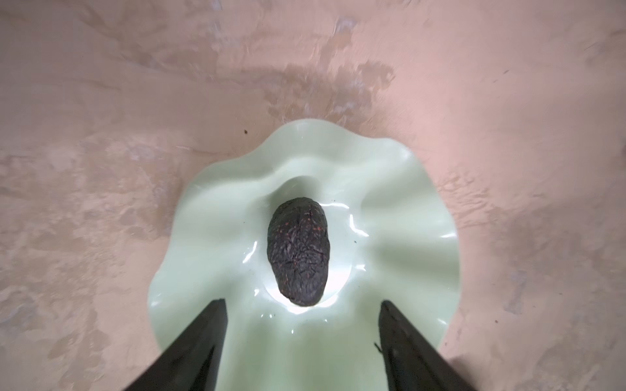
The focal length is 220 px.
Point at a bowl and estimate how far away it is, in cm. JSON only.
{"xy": [292, 346], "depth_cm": 20.7}
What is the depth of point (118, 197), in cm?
18.4
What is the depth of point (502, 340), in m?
0.276
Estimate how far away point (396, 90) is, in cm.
21.7
